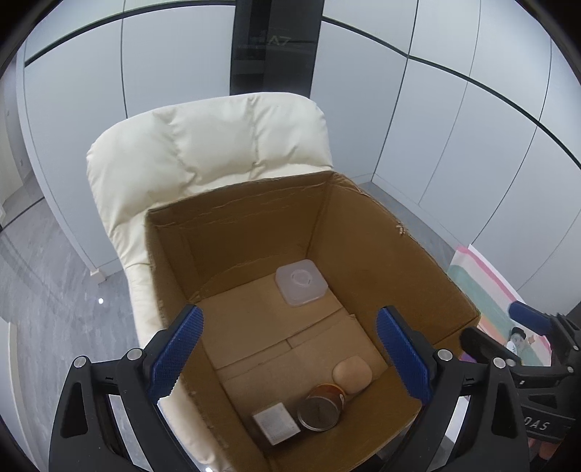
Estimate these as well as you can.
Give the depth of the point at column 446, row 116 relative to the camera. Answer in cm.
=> 90.0 centimeters, roughly.
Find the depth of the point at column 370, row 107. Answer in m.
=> It's about 1.063 meters away.
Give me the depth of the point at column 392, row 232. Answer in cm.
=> It's about 26.8 centimeters away.
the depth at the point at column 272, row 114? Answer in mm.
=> That's 410 millimeters.
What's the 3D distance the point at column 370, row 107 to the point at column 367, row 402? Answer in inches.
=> Around 53.7 inches, point to point.
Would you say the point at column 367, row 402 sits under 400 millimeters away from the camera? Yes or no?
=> Yes.
